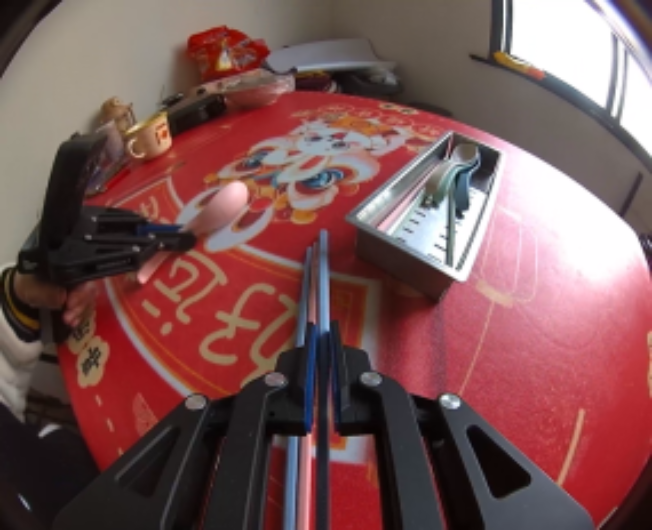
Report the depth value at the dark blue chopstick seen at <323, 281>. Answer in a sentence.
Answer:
It's about 163 millimeters away.
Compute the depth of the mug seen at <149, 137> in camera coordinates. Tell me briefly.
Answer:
Roughly 365 millimeters.
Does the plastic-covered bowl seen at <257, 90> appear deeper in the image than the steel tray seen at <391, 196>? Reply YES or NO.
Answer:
YES
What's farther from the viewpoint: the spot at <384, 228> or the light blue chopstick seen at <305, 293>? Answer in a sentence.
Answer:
My answer is the spot at <384, 228>.
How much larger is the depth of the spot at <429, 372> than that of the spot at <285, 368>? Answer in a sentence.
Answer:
The spot at <429, 372> is 61 millimeters farther back.
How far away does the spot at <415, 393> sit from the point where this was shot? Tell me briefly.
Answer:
Somewhere near 140 millimeters.
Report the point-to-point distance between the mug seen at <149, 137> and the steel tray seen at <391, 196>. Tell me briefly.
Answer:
Just about 479 millimeters.
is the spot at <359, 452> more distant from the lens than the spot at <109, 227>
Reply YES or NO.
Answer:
NO
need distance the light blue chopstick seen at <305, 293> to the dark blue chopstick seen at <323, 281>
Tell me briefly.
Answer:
33 millimeters
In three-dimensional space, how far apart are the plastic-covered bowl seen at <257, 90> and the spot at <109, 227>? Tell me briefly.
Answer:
Roughly 494 millimeters in a straight line.
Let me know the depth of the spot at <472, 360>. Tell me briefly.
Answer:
148 millimeters, roughly.
